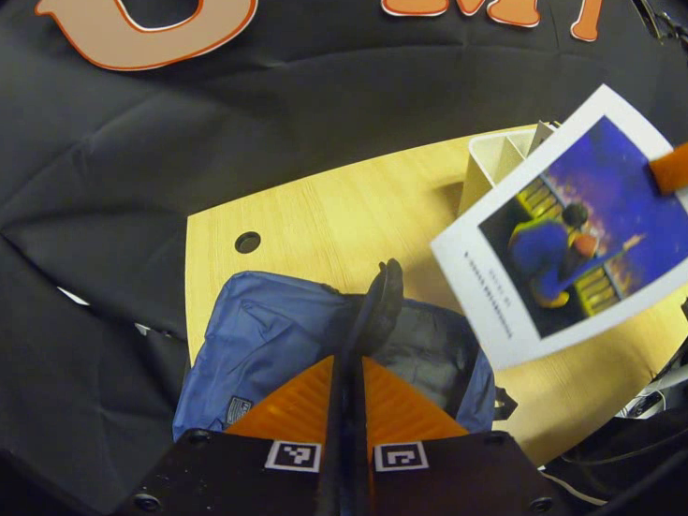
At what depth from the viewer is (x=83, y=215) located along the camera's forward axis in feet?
1.43

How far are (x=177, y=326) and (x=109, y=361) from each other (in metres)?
0.30

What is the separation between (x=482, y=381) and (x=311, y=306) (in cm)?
25.4

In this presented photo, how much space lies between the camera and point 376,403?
10.3 cm

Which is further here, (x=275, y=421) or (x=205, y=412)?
(x=205, y=412)

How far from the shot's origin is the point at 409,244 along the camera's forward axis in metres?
0.56

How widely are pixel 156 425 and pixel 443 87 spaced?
1122 mm

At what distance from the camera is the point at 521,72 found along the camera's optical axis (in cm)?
48.6

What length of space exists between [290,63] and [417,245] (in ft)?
1.41

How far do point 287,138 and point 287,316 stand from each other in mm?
386

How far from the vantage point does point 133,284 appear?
62.1 cm

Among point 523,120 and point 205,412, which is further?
point 523,120

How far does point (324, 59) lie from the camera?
380 millimetres

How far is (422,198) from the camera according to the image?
2.035 feet

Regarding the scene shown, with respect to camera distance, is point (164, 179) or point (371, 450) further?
point (164, 179)

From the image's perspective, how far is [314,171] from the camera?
664 mm

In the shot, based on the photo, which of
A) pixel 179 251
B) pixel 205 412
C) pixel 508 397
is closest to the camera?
pixel 205 412

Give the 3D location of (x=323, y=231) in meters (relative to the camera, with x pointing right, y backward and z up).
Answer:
(-0.041, -0.598, 0.060)

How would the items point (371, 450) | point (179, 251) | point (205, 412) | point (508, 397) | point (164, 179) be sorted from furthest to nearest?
point (179, 251) → point (164, 179) → point (508, 397) → point (205, 412) → point (371, 450)

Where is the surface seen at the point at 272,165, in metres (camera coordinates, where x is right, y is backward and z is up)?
(-0.151, -0.593, 0.222)

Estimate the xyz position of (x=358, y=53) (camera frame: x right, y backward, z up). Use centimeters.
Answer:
(2.5, -38.3, 37.8)

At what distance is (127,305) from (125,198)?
362 mm

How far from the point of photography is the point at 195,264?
0.58 m
